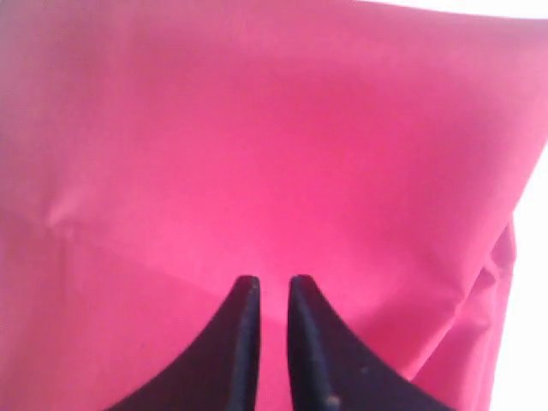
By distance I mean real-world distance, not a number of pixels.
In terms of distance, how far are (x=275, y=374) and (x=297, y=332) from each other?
5.17 inches

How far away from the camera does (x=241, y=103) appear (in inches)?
9.34

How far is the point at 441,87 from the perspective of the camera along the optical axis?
0.712 ft

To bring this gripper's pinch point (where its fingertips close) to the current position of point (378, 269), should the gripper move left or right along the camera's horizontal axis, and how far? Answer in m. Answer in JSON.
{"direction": "right", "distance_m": 0.052}

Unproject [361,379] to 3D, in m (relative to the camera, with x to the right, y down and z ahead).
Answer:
(0.015, 0.031, 0.069)

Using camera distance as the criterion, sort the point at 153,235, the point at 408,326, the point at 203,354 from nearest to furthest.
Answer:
the point at 203,354 < the point at 408,326 < the point at 153,235

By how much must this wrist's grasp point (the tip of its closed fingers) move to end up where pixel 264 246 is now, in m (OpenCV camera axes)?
(-0.006, -0.003, 0.104)

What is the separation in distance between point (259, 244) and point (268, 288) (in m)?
0.024

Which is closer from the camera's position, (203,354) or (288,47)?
(203,354)

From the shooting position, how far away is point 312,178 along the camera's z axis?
22.4 centimetres

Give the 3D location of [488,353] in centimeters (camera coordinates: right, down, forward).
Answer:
(10.1, 7.7, 20.0)

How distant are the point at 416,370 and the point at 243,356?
153mm

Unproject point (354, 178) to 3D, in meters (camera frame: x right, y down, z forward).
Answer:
(0.043, -0.005, 0.219)

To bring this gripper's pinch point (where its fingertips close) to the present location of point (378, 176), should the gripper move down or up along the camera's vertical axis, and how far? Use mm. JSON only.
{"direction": "up", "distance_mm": 40}

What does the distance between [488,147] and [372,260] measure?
0.080 m

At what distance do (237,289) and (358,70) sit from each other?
0.530 ft

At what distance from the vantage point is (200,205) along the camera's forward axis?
0.764ft

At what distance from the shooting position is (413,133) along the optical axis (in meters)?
0.216

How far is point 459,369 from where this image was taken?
196 mm

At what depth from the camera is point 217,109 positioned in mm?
239

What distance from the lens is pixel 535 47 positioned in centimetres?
21.3

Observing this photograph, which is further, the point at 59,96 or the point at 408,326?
the point at 59,96

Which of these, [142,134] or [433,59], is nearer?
[433,59]

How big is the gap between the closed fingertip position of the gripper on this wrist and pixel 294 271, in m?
0.100

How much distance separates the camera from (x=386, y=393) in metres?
0.065

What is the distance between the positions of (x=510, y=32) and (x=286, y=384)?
21.0 cm

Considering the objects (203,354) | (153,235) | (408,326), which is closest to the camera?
(203,354)
